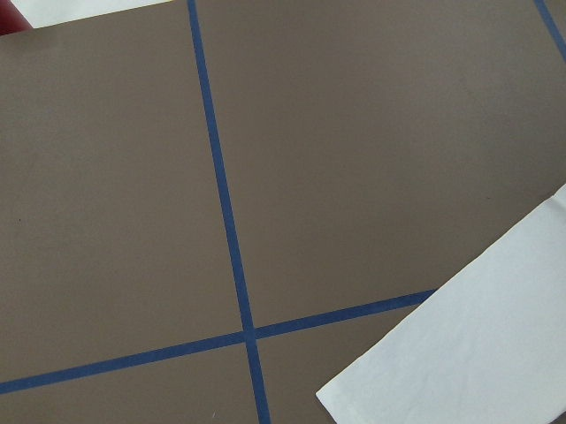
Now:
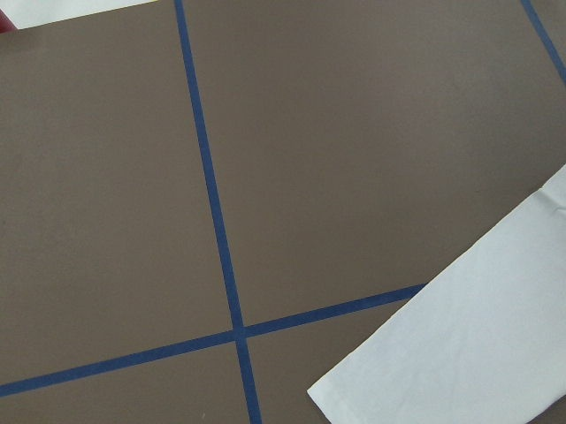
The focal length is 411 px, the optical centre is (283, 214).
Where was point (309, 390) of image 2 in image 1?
[317, 393]
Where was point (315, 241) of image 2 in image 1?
[325, 245]
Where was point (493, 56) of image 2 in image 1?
[508, 60]
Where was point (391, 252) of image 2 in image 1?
[401, 257]
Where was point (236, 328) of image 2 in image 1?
[246, 329]
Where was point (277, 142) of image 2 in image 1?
[289, 145]
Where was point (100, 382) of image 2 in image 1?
[112, 380]
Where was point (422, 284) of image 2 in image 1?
[432, 291]
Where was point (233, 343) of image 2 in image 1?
[243, 344]
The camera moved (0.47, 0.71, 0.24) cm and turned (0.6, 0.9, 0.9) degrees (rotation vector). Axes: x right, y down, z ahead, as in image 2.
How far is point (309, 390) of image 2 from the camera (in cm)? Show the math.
Same point in image 1: (317, 393)
Lens distortion: small
Corrected for the turn = (317, 393) rotated by (-0.6, -0.9, -0.9) degrees = (313, 397)
Parallax in y = 397 − 390 = 7 px, too small to triangulate
Depth ≈ 36.1 cm
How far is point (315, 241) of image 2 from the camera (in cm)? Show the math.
Same point in image 1: (325, 245)
Lens distortion: small
Corrected for the turn = (325, 245) rotated by (-0.6, -0.9, -0.9) degrees = (319, 249)
Parallax in y = 249 − 241 = 8 px, too small to triangulate
Depth ≈ 40.3 cm
